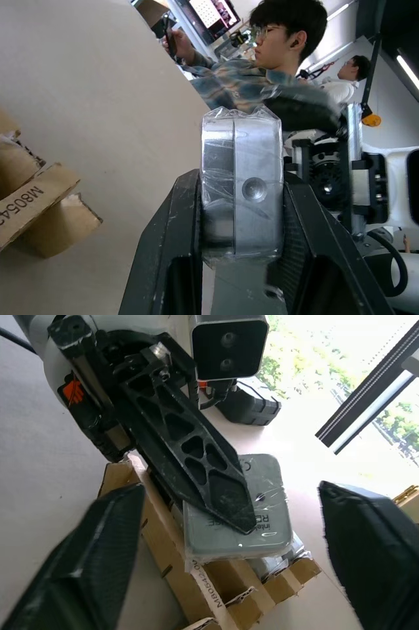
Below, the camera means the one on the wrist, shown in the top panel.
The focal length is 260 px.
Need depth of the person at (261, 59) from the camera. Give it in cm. 93.3 centimeters
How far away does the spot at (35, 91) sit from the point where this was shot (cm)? 20.9 centimeters
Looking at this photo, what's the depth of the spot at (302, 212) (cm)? 6.7 centimeters
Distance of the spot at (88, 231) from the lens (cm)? 14.7 centimeters
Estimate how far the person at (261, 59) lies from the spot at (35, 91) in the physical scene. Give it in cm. 85.2 centimeters
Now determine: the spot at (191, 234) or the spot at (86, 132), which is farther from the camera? The spot at (86, 132)
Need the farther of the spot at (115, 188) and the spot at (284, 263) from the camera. The spot at (115, 188)
